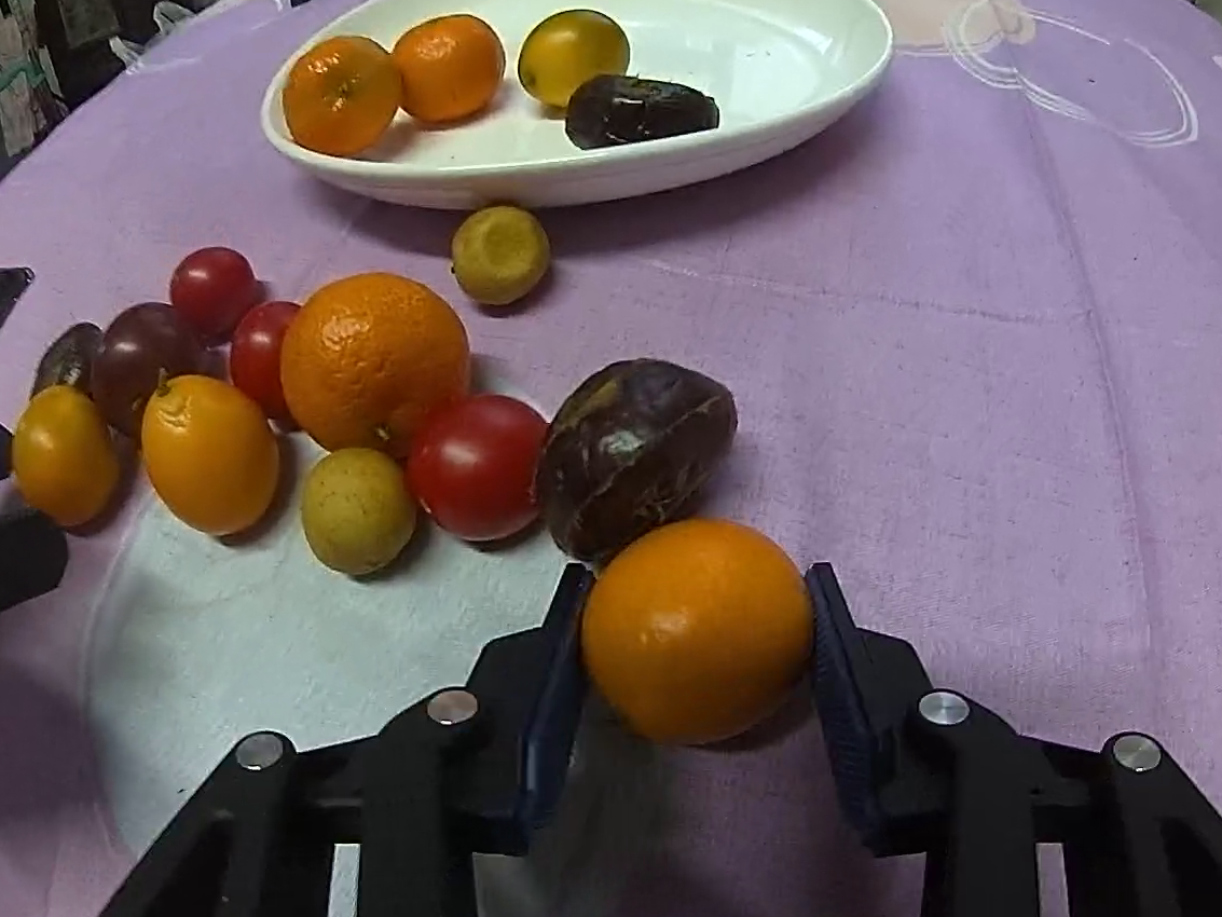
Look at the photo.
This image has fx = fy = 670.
Against the dark brown fruit seen at (640, 436), in depth from the camera, the white oval dish seen at (771, 37) is farther.
Toward the white oval dish seen at (771, 37), the small orange seen at (699, 616) must move in the image in this vertical direction: up.
the depth move for the white oval dish seen at (771, 37) to reach the yellow fruit seen at (502, 256), relative to the camera, is closer
The side of the image the small orange seen at (699, 616) must move toward to reach the yellow fruit seen at (502, 256) is the left.
From the small orange seen at (699, 616), the spot where the dark brown fruit seen at (640, 436) is lies, in the camera's frame, 0.4 in left, 1.0 in up and 0.6 in forward.
For the white oval dish seen at (771, 37) to get to the yellow fruit seen at (502, 256), it must be dragged across the image to the left.
